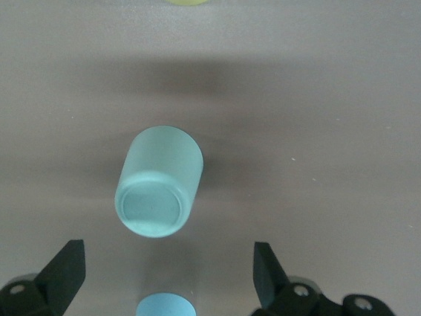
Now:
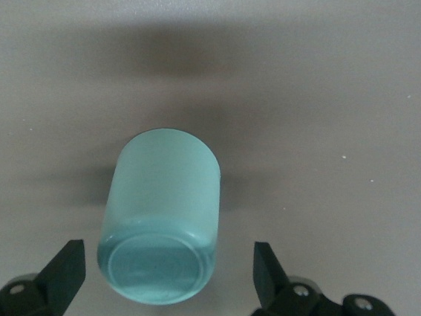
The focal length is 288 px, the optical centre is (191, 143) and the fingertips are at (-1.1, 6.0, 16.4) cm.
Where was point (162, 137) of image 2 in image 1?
[164, 132]
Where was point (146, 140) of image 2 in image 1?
[152, 132]
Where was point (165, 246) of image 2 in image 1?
[159, 194]
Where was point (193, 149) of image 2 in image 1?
[184, 141]
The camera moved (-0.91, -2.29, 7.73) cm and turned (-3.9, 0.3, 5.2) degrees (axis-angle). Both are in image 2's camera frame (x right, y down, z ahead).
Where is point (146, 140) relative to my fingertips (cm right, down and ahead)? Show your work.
Match in image 1: (152, 132)
Lens distortion: small
With the camera's turn undone = (152, 132) rotated by (3.9, -0.3, -5.2) degrees = (149, 116)
Disparity in y = 116 − 140 = -24 px
Pixels from centre = 116 − 143 = -27 px
Depth = (focal length × move down − pixels from centre × move ahead) / disparity = (288 × (-2.29) − (-27) × 7.73) / (-24) = (-659.52 − (-208.71)) / (-24) = -450.81 / (-24) = 18.8 cm
Right of the camera = (x − centre x) × depth / focal length = (146 − 191) × 18.8 / 288 = -2.9 cm
Down from the camera = (y − centre y) × depth / focal length = (140 − 143) × 18.8 / 288 = -0.2 cm
Offset = (right, down, depth) − fingertips = (-2.9, -0.2, 18.8) − (-1.1, 6.0, 16.4) = (-1.8, -6.2, 2.4) cm
Would the fingertips close on that exact spot? no
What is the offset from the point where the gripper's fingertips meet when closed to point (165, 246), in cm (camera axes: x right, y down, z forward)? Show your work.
Match in image 1: (159, 194)
Lens distortion: small
With the camera's turn undone = (159, 194) rotated by (3.9, -0.3, -5.2) degrees = (162, 177)
Disparity in y = 177 − 246 = -69 px
Pixels from centre = 177 − 143 = 34 px
Depth = (focal length × move down − pixels from centre × move ahead) / disparity = (288 × (-2.29) − 34 × 7.73) / (-69) = (-659.52 − 262.82) / (-69) = -922.34 / (-69) = 13.4 cm
Right of the camera = (x − centre x) × depth / focal length = (165 − 191) × 13.4 / 288 = -1.2 cm
Down from the camera = (y − centre y) × depth / focal length = (246 − 143) × 13.4 / 288 = 4.8 cm
Offset = (right, down, depth) − fingertips = (-1.2, 4.8, 13.4) − (-1.1, 6.0, 16.4) = (-0.1, -1.2, -3.0) cm
Would the fingertips close on that exact spot? maybe
